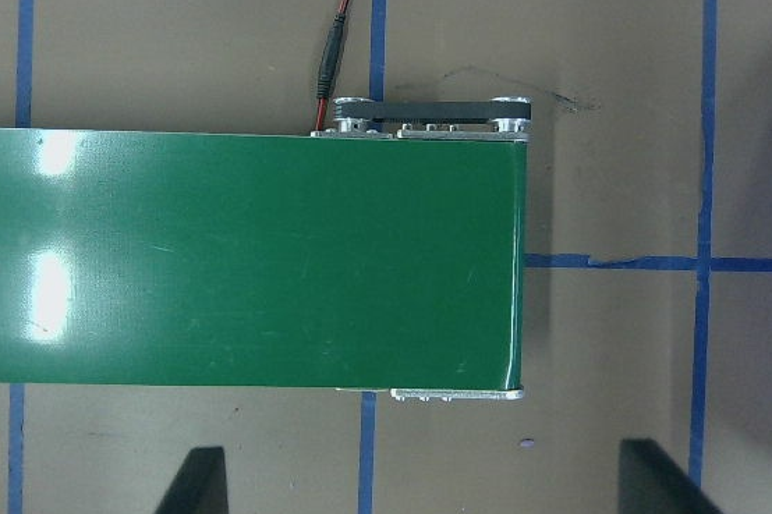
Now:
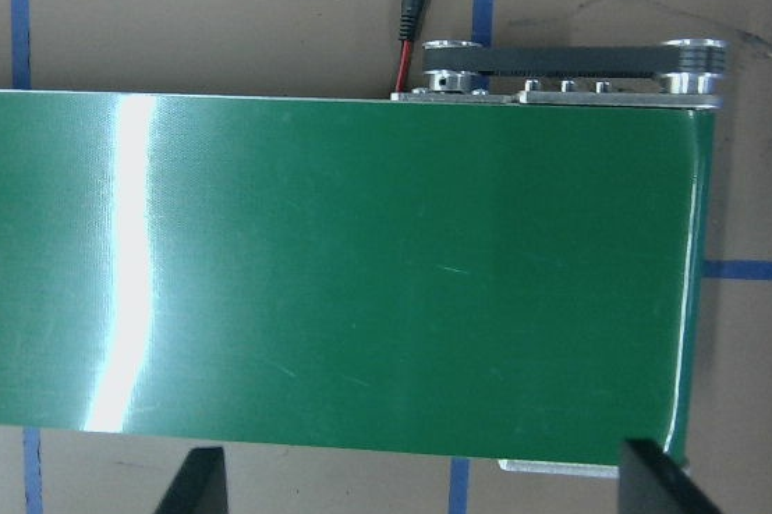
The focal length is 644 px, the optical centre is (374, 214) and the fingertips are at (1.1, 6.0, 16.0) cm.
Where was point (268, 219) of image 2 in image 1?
[212, 220]
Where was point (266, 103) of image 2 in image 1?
[214, 138]
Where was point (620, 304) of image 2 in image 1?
[471, 279]
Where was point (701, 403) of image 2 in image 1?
[543, 358]
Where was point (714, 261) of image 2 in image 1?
[545, 255]
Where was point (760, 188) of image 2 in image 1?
[573, 202]
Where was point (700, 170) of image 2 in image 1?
[518, 184]
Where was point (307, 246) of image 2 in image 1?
[241, 240]
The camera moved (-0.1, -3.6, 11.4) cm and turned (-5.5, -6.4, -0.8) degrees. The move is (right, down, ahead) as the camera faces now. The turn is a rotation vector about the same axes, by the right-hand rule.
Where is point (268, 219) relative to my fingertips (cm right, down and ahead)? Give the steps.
Same point in image 1: (212, 220)
Lens distortion: small
Without the rotation = (212, 220) rotated by (5.5, 6.4, 0.8) degrees = (287, 157)
Parallax in y = 157 - 219 = -62 px
Pixels from centre = 157 - 214 = -57 px
Depth = (focal length × move down - pixels from centre × move ahead) / parallax = (644 × (-3.6) - (-57) × 11.4) / (-62) = (-2318.4 - (-649.8)) / (-62) = -1668.6 / (-62) = 26.9 cm
Right of the camera = (x - centre x) × depth / focal length = (268 - 374) × 26.9 / 644 = -4.4 cm
Down from the camera = (y - centre y) × depth / focal length = (219 - 214) × 26.9 / 644 = 0.2 cm
From the fingertips = (right, down, depth) - fingertips = (-4.4, 0.2, 26.9) - (1.1, 6.0, 16.0) = (-5.5, -5.8, 10.9) cm
If I closed now, would that point be between the fingertips? no
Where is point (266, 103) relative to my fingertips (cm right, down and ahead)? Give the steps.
Same point in image 1: (214, 138)
Lens distortion: small
Without the rotation = (214, 138) rotated by (5.5, 6.4, 0.8) degrees = (288, 75)
Parallax in y = 75 - 103 = -28 px
Pixels from centre = 75 - 214 = -139 px
Depth = (focal length × move down - pixels from centre × move ahead) / parallax = (644 × (-3.6) - (-139) × 11.4) / (-28) = (-2318.4 - (-1584.6)) / (-28) = -733.8 / (-28) = 26.2 cm
Right of the camera = (x - centre x) × depth / focal length = (266 - 374) × 26.2 / 644 = -4.4 cm
Down from the camera = (y - centre y) × depth / focal length = (103 - 214) × 26.2 / 644 = -4.5 cm
From the fingertips = (right, down, depth) - fingertips = (-4.4, -4.5, 26.2) - (1.1, 6.0, 16.0) = (-5.5, -10.5, 10.2) cm
If I closed now, would that point be between the fingertips? no
